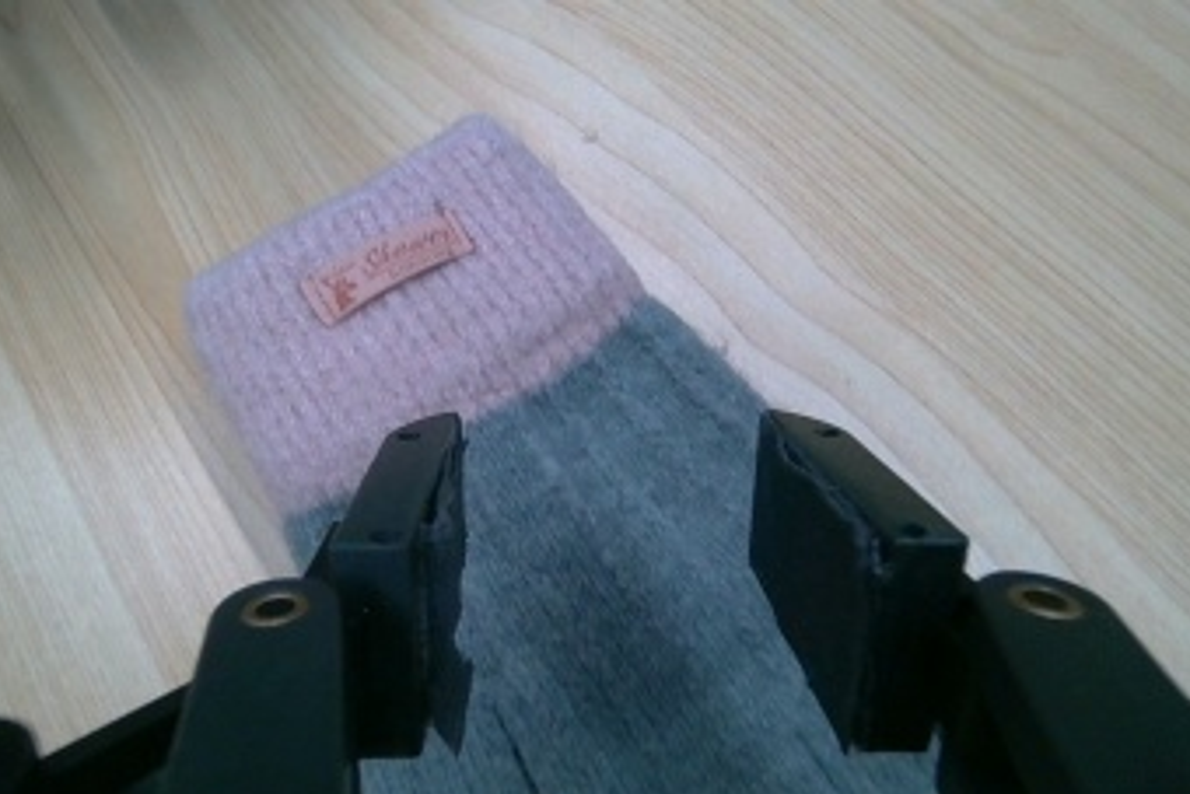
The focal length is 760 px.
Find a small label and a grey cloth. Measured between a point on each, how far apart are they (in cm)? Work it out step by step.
Small label: pixel (428, 243), depth: about 14.3 cm
Grey cloth: pixel (645, 718), depth: about 12.9 cm
Difference in the image plane: about 9.3 cm
Depth difference = 14.3 - 12.9 = 1.4 cm
Straight-line distance = sqrt(difference in the image plane^2 + depth difference^2) = sqrt(9.3^2 + 1.4^2) = 9.4 cm
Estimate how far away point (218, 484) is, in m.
0.168
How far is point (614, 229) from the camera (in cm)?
19.0
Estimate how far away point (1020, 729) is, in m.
0.056
